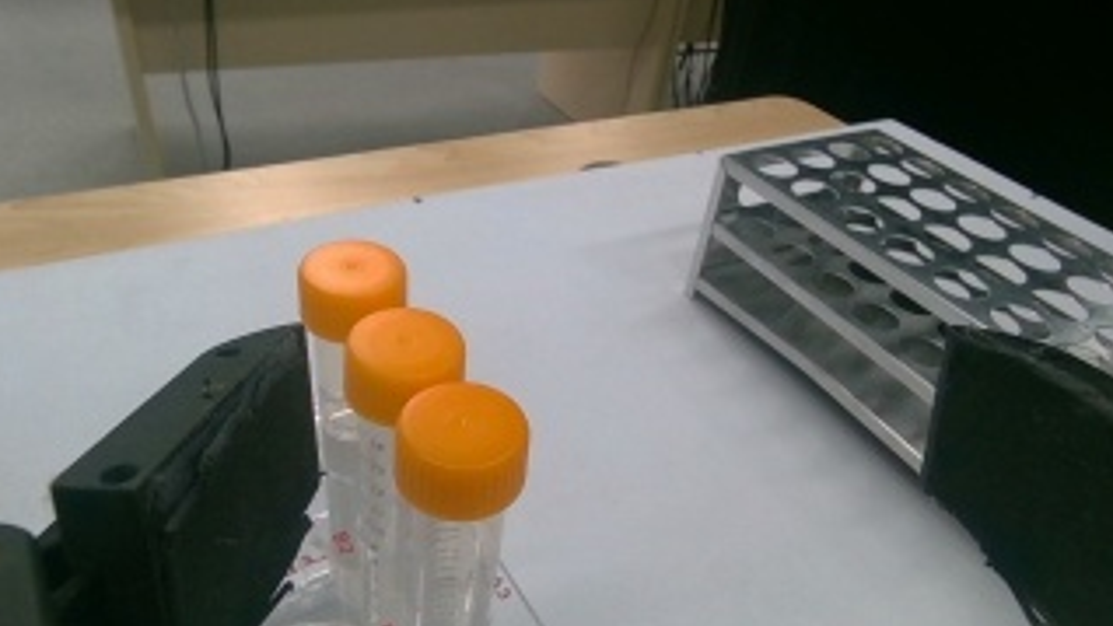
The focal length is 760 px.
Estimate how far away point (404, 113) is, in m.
2.075
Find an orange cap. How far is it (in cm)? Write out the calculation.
Position in the image: (463, 424)
Opposite edges: (462, 382), (462, 519)
Span in pixels = 519 - 382 = 137 px
True span ~ 2.2 cm
Depth = focal length * true span / span in pixels = 760 * 2.2 / 137 = 12.2 cm
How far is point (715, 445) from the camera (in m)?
0.292
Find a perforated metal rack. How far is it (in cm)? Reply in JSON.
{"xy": [866, 246], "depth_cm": 27.6}
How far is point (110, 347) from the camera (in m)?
0.296
